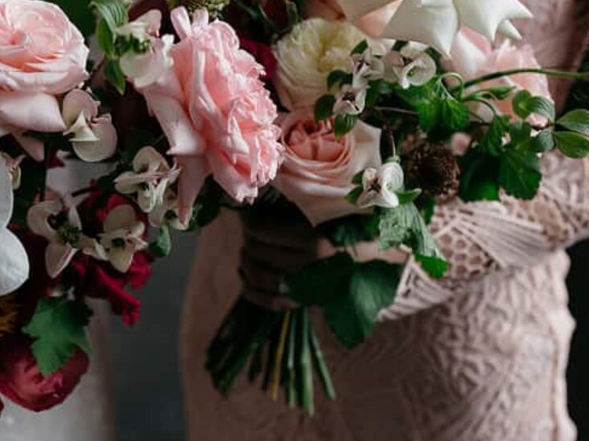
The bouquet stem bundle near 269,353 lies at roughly 135.2 cm from the camera.
